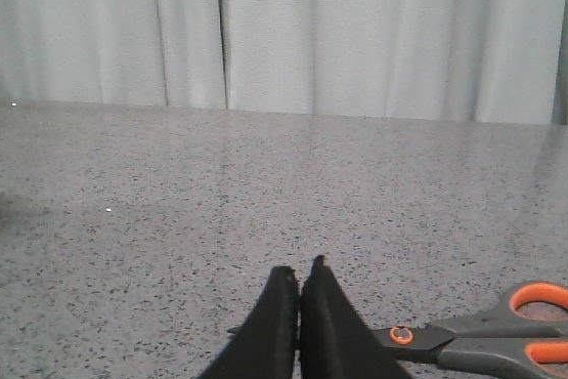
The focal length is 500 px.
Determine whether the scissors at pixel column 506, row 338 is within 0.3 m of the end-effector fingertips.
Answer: yes
